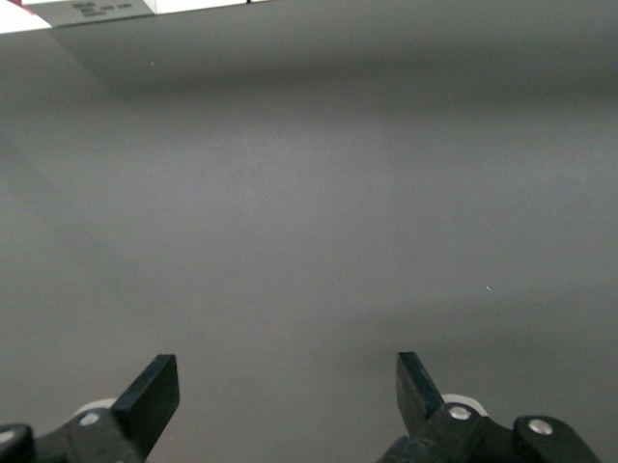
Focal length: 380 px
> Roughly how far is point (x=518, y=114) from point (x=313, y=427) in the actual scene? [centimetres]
around 57.2cm
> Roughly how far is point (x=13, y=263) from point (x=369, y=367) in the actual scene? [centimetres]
around 59.5cm
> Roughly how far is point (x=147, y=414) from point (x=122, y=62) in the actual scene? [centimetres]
around 61.9cm
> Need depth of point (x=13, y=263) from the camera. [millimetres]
around 602mm
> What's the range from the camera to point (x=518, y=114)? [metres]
around 0.555m
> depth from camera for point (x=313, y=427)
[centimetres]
around 58.3cm
